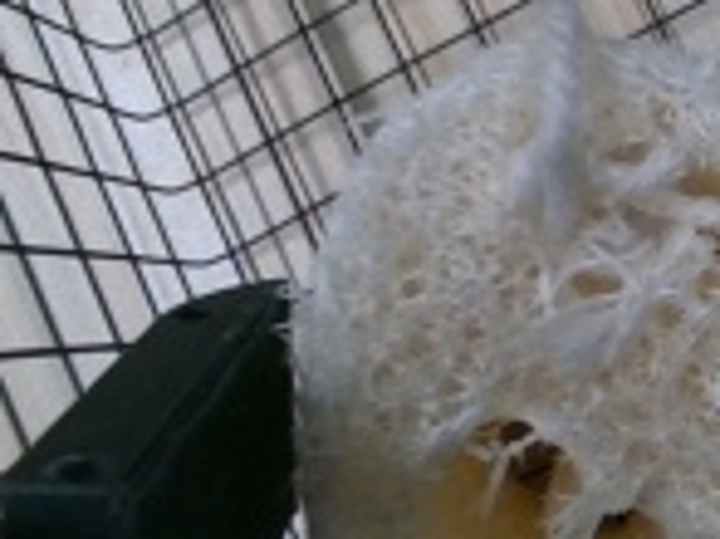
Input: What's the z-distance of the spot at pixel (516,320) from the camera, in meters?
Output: around 0.069 m
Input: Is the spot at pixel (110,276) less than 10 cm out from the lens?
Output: no
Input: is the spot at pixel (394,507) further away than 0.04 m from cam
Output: yes
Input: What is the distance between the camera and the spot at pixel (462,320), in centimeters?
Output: around 7.0 cm
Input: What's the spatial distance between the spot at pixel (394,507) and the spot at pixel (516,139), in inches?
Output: around 1.0 in
